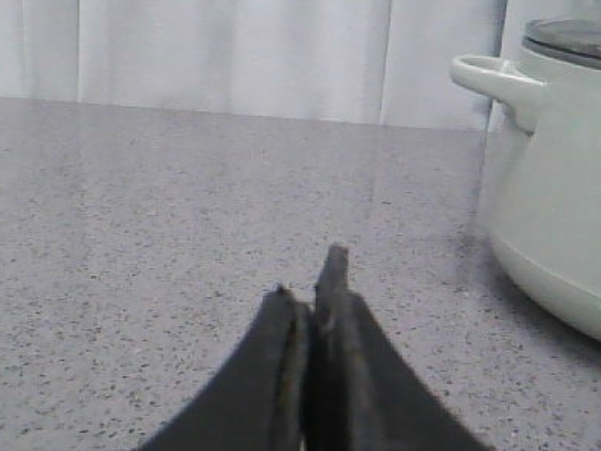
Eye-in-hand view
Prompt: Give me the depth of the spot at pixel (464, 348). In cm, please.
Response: 34.7 centimeters

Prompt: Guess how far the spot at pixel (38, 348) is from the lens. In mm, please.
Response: 328 millimeters

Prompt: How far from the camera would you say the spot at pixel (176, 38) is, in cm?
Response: 75.1 centimeters

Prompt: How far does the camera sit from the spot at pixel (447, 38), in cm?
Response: 74.6 centimeters

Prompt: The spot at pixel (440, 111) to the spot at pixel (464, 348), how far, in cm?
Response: 46.9 centimeters

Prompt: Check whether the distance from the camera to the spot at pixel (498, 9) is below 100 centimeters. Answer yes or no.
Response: yes

